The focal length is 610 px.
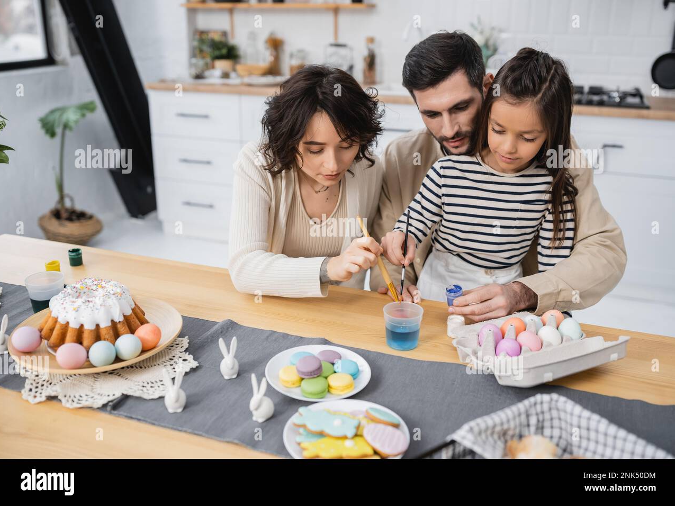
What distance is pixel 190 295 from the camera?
4.92 ft

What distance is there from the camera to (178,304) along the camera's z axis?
144 centimetres

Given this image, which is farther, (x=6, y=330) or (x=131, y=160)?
(x=131, y=160)

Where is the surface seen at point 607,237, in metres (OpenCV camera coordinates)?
(0.69, -0.04, 1.56)

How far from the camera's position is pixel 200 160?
12.4 ft

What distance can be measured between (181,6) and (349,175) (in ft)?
9.57

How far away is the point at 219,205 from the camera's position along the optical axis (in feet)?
12.6

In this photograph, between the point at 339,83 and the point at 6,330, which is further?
the point at 339,83

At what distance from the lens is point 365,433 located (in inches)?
36.8

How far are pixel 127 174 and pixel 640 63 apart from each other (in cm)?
321

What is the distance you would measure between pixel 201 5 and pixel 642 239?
301 cm

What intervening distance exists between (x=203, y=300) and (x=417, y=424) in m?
0.67

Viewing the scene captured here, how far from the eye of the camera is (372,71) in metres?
3.79

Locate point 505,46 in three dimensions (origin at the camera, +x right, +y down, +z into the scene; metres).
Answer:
(0.98, -1.20, 3.54)

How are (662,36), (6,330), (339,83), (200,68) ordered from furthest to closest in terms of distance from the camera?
(200,68), (662,36), (339,83), (6,330)

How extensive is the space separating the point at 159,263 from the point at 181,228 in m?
2.39

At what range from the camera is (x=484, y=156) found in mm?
1647

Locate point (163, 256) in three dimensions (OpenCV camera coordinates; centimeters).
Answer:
(-106, 2, 369)

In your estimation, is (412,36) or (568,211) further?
(412,36)

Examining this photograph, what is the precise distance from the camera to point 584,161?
1.63 m

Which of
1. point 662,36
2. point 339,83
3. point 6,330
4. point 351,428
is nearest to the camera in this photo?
point 351,428

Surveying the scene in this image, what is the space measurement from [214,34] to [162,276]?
9.84 ft

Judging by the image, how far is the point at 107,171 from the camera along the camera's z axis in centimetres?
421
